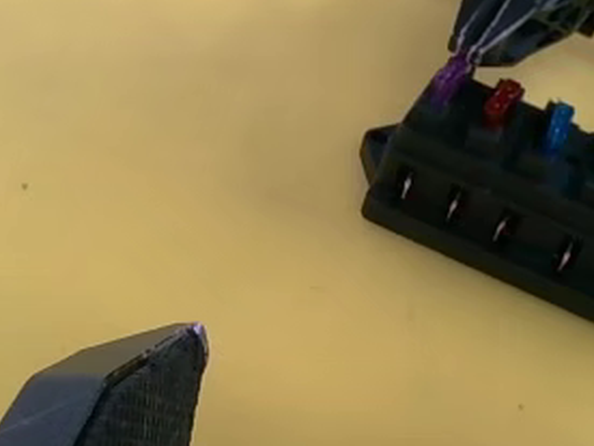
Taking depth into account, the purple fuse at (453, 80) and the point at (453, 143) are 2 cm apart.
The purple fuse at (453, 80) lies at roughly 23 cm from the camera.
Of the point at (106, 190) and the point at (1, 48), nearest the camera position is the point at (106, 190).
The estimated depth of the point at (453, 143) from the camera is 23 cm.
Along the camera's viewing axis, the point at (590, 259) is 22 cm out.
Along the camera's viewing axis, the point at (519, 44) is 24 cm out.
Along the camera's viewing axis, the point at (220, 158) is 26 cm out.
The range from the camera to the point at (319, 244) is 24 cm.
